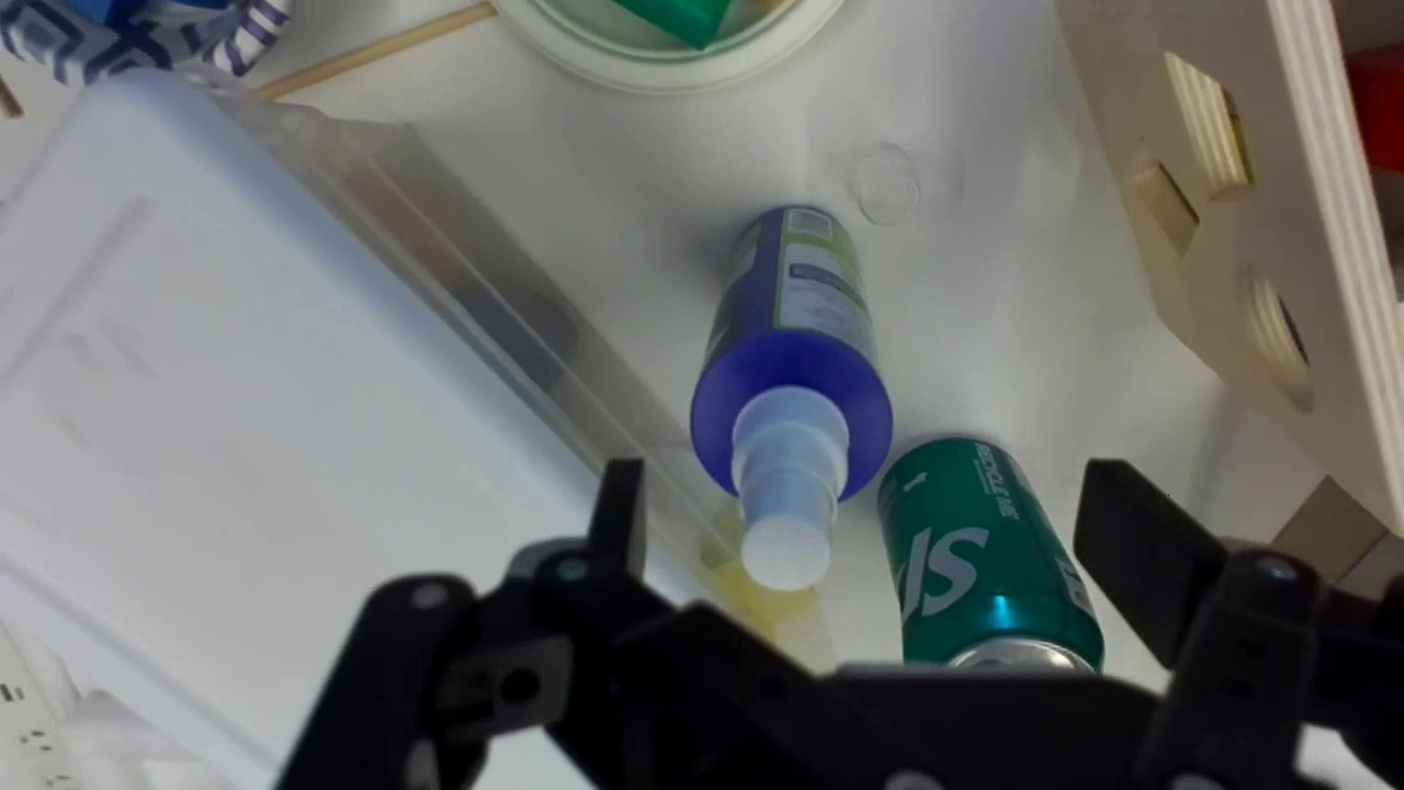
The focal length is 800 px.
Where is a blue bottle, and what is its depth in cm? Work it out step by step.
Position in the image: (792, 407)
Edge pixels: (691, 421), (879, 377)
Size in the image = sqrt((879 - 691)**2 + (421 - 377)**2) = 193 px
Physical size ~ 4.7 cm
Depth = focal length * physical size / size in the image = 800 * 4.7 / 193 = 19.5 cm
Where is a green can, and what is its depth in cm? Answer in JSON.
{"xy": [992, 590], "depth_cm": 26.0}
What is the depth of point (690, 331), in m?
0.35
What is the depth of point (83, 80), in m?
0.28
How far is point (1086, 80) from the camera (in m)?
0.28
